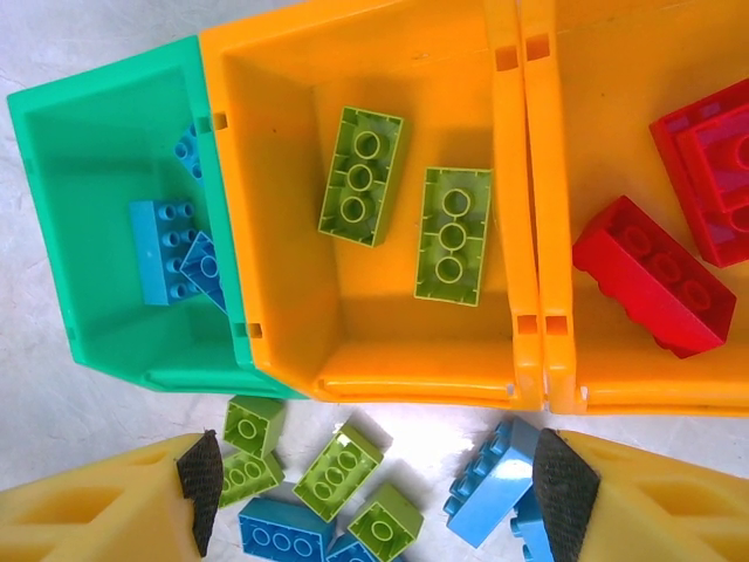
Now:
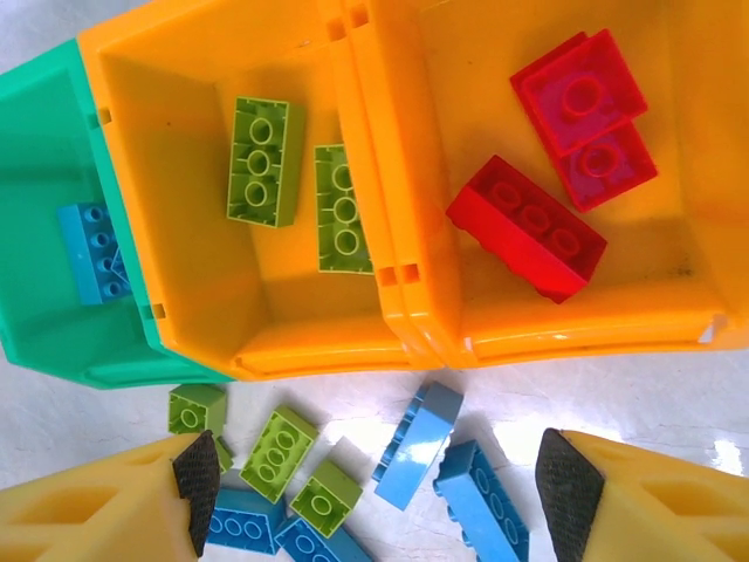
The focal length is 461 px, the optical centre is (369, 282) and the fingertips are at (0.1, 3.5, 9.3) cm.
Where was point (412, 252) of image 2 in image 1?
[562, 302]
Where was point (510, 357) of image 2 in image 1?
[621, 408]
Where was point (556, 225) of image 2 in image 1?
[686, 276]
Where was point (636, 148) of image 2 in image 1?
out of view
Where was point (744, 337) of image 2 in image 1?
out of view
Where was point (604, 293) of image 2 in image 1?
[731, 352]
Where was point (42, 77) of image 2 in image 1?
[152, 73]
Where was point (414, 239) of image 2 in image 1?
[567, 289]
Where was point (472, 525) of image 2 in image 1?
out of view
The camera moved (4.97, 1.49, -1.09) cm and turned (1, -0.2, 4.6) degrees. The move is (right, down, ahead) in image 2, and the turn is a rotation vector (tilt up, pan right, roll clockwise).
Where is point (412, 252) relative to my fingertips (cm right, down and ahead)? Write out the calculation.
Same point in image 1: (562, 302)
Lens distortion: small
Corrected for the turn = (562, 302) rotated by (-1, 0.2, -4.6) degrees = (565, 294)
Shift in x = 565 - 412 = 153 px
Pixels from centre = 565 - 369 = 196 px
Depth = (focal length × move right - pixels from centre × move ahead) / shift = (461 × 4.97 - 196 × (-1.09)) / 153 = (2291.17 - (-213.64)) / 153 = 2504.81 / 153 = 16.4 cm
Right of the camera = (x - centre x) × depth / focal length = (412 - 369) × 16.4 / 461 = 1.5 cm
Down from the camera = (y - centre y) × depth / focal length = (252 - 282) × 16.4 / 461 = -1.1 cm
Offset = (right, down, depth) - fingertips = (1.5, -1.1, 16.4) - (0.1, 3.5, 9.3) = (1.4, -4.6, 7.1) cm
If I closed now, would that point be between the fingertips? no
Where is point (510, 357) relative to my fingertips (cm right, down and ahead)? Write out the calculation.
Same point in image 1: (621, 408)
Lens distortion: small
Corrected for the turn = (621, 408) rotated by (-1, 0.2, -4.6) degrees = (634, 396)
Shift in x = 634 - 510 = 124 px
Pixels from centre = 634 - 369 = 265 px
Depth = (focal length × move right - pixels from centre × move ahead) / shift = (461 × 4.97 - 265 × (-1.09)) / 124 = (2291.17 - (-288.85)) / 124 = 2580.02 / 124 = 20.8 cm
Right of the camera = (x - centre x) × depth / focal length = (510 - 369) × 20.8 / 461 = 6.4 cm
Down from the camera = (y - centre y) × depth / focal length = (357 - 282) × 20.8 / 461 = 3.4 cm
Offset = (right, down, depth) - fingertips = (6.4, 3.4, 20.8) - (0.1, 3.5, 9.3) = (6.3, -0.1, 11.5) cm
If I closed now, would that point be between the fingertips? no
